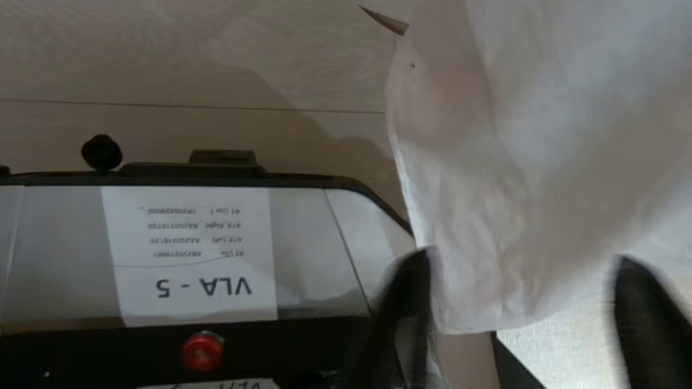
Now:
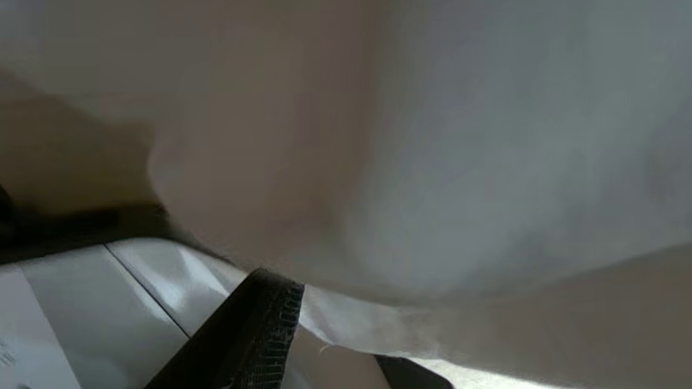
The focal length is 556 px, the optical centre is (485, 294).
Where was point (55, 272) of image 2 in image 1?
[287, 199]
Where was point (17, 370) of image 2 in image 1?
[242, 264]
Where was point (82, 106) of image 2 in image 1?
[324, 115]
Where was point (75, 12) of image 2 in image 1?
[341, 47]
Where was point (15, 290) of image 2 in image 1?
[261, 203]
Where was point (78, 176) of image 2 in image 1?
[305, 167]
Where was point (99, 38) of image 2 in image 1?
[350, 67]
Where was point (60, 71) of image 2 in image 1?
[318, 87]
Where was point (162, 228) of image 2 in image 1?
[361, 188]
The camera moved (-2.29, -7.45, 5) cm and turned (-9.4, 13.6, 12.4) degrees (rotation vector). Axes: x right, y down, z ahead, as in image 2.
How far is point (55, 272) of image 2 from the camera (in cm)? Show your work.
Same point in image 1: (287, 199)
Lens distortion: small
Corrected for the turn = (287, 199) rotated by (9.4, -13.6, -12.4) degrees = (79, 152)
Parallax in y = 152 - 272 = -120 px
Pixels from centre = 152 - 294 = -142 px
Depth = (focal length * move down - pixels from centre * move ahead) / parallax = (556 * (-7.45) - (-142) * 5) / (-120) = (-4142.2 - (-710)) / (-120) = -3432.2 / (-120) = 28.6 cm
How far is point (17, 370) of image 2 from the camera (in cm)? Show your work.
Same point in image 1: (242, 264)
Lens distortion: small
Corrected for the turn = (242, 264) rotated by (9.4, -13.6, -12.4) degrees = (46, 238)
Parallax in y = 238 - 370 = -132 px
Pixels from centre = 238 - 294 = -56 px
Depth = (focal length * move down - pixels from centre * move ahead) / parallax = (556 * (-7.45) - (-56) * 5) / (-132) = (-4142.2 - (-280)) / (-132) = -3862.2 / (-132) = 29.3 cm
